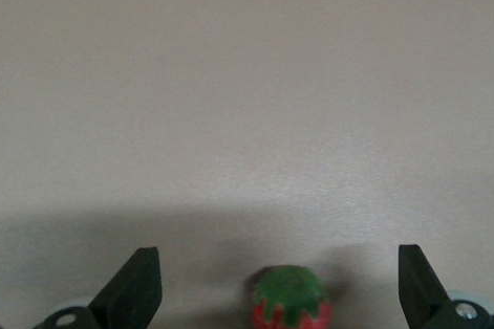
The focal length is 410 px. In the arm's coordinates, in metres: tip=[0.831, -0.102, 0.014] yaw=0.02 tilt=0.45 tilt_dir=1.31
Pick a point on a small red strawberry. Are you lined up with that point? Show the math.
Small red strawberry: at (291, 313)
Where the gripper would land: (277, 252)
Error right in the image: about 0.004 m
Error up in the image: about -0.021 m
Image right, in the arm's axes = (cos(yaw), sin(yaw)) = (cos(0.02), sin(0.02)) = (1.000, 0.020)
Image up, in the arm's axes = (-sin(yaw), cos(yaw)) = (-0.020, 1.000)
Move = error right * image right + error up * image up = 0.004 * (1.000, 0.020) + (-0.021) * (-0.020, 1.000) = (0.004, -0.021) m
Goal = tip + move = (0.831, -0.102) + (0.004, -0.021) = (0.835, -0.123) m
Distance to move = sqrt(0.004^2 + (-0.021)^2) = 0.021 m
Lined up (within 0.02 m)? 0.021 >= 0.02, so no
